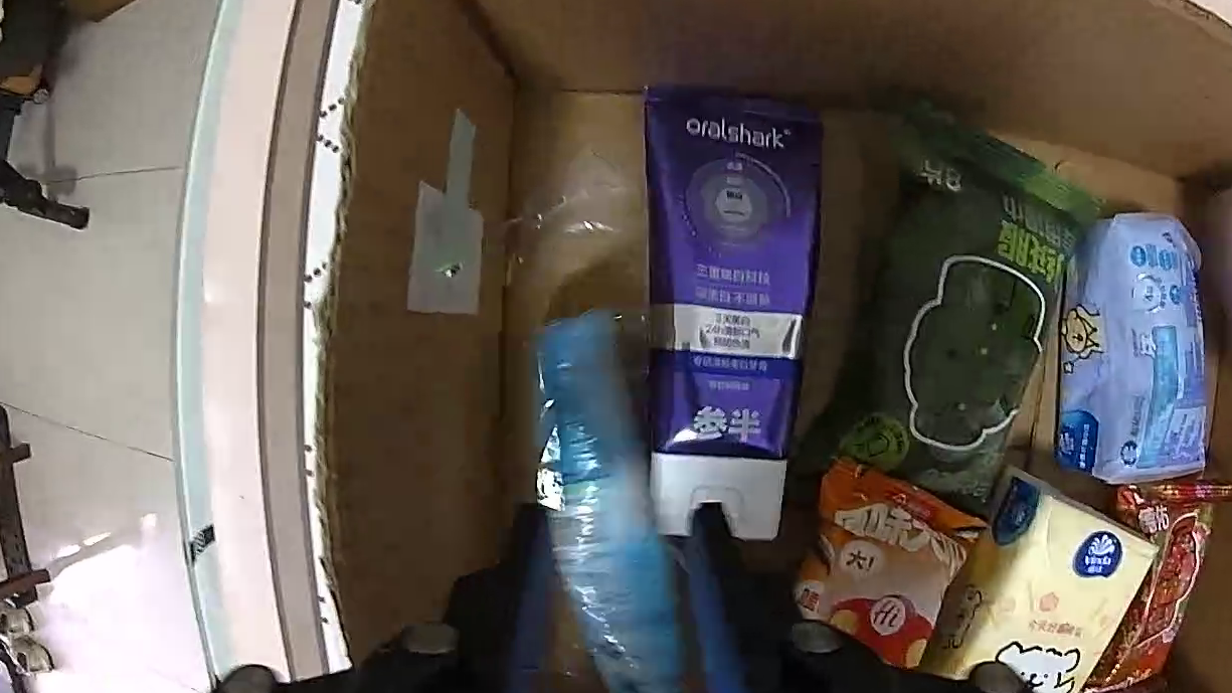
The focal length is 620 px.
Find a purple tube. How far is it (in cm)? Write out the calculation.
Location: (735, 166)
Edges: (651, 313), (807, 313)
Span in pixels = 807 - 651 = 156 px
Real span ≈ 4.8 cm
Distance from the camera = focal length * real span / span in pixels = 620 * 4.8 / 156 = 19.1 cm
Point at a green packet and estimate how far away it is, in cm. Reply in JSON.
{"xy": [941, 357], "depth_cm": 16.5}
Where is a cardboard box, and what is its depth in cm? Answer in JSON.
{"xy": [528, 12], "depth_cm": 14.1}
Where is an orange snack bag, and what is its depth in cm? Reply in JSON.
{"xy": [891, 547], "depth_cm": 16.8}
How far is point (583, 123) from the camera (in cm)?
19.7
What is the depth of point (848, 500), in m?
0.17
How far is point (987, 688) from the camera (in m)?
0.06
